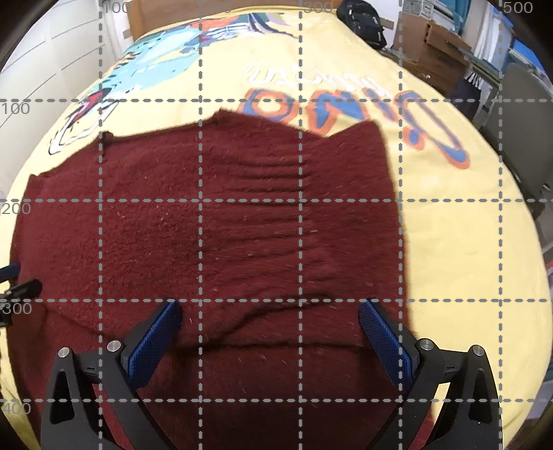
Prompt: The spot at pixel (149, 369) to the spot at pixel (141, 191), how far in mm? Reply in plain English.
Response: Straight-line distance, the spot at pixel (149, 369) to the spot at pixel (141, 191): 135 millimetres.

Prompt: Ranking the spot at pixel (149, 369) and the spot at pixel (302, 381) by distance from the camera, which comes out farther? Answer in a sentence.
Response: From the camera's viewpoint, the farther of the spot at pixel (149, 369) and the spot at pixel (302, 381) is the spot at pixel (302, 381).

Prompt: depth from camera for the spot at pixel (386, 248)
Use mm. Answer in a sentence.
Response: The distance between the lens and the spot at pixel (386, 248) is 127 millimetres.

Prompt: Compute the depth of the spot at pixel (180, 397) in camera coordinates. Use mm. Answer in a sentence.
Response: The distance from the camera to the spot at pixel (180, 397) comes out to 94 millimetres.

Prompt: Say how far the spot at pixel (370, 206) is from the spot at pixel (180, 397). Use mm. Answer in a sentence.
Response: The Euclidean distance from the spot at pixel (370, 206) to the spot at pixel (180, 397) measures 178 millimetres.

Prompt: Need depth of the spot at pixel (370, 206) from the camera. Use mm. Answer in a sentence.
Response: The spot at pixel (370, 206) appears at a camera distance of 136 millimetres.

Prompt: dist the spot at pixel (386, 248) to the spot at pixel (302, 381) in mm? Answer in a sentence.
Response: From the spot at pixel (386, 248) to the spot at pixel (302, 381) it is 98 millimetres.

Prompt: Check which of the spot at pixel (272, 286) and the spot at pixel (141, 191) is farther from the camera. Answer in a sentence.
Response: Checking the spot at pixel (272, 286) against the spot at pixel (141, 191), the farther from the camera turns out to be the spot at pixel (141, 191).

